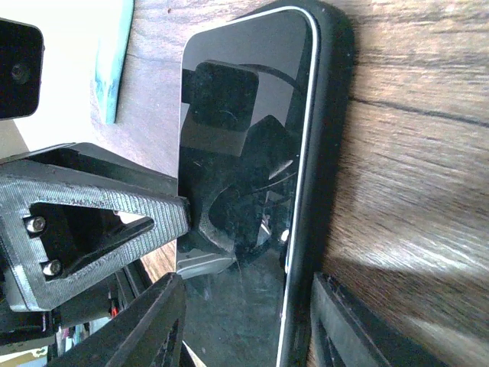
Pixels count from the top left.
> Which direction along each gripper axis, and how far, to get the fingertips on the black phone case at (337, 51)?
Right 2.2 cm, up 7.0 cm, forward 1.2 cm.
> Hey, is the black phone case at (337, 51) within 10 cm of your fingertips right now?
Yes.
